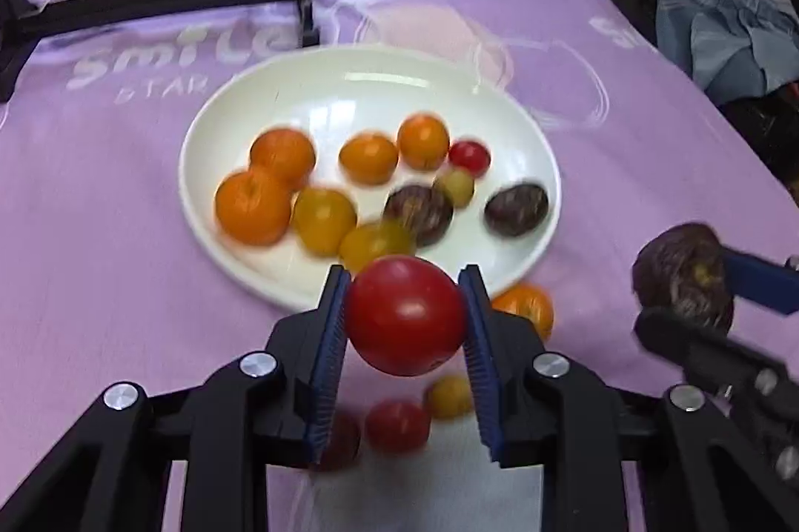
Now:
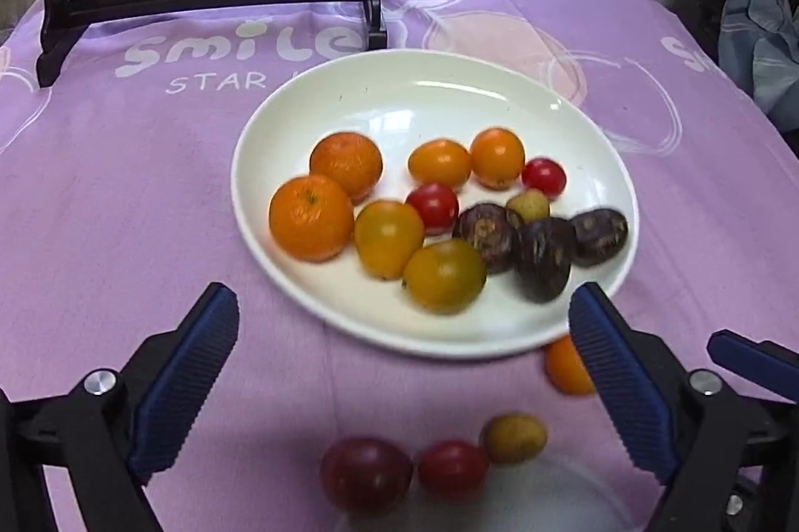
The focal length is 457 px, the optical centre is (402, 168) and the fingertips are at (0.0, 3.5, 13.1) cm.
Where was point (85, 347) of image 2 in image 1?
[61, 344]
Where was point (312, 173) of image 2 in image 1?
[252, 166]
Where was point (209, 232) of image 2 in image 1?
[162, 227]
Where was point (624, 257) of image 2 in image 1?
[545, 228]
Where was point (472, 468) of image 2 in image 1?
[416, 427]
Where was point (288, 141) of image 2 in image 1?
[230, 138]
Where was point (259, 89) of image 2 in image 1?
[201, 92]
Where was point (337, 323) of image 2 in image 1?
[282, 301]
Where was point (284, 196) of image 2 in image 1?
[227, 190]
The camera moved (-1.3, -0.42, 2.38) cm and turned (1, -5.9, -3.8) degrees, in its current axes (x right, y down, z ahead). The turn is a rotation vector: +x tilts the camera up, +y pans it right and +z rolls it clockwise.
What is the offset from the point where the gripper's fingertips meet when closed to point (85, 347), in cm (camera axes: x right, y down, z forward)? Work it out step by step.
Same point in image 1: (61, 344)
Lens distortion: too large to triangulate
Depth by eye ≈ 19.3 cm
Right of the camera ≈ -17.5 cm
Down from the camera ≈ 9.9 cm
From the fingertips = (right, down, depth) − fingertips = (-17.5, 9.9, 19.3) − (0.0, 3.5, 13.1) = (-17.5, 6.4, 6.2) cm
Between the fingers? no
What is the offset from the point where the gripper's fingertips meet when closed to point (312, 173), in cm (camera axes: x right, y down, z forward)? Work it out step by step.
Same point in image 1: (252, 166)
Lens distortion: small
With the camera's turn undone = (252, 166) rotated by (-1, 5.9, 3.8) degrees = (303, 166)
Shift in x = 303 − 312 = -9 px, too small to triangulate
Depth by eye ≈ 26.5 cm
Right of the camera = (x − centre x) × depth / focal length = (312 − 402) × 26.5 / 457 = -5.2 cm
Down from the camera = (y − centre y) × depth / focal length = (173 − 168) × 26.5 / 457 = 0.3 cm
From the fingertips = (right, down, depth) − fingertips = (-5.2, 0.3, 26.5) − (0.0, 3.5, 13.1) = (-5.2, -3.2, 13.4) cm
Between the fingers? no
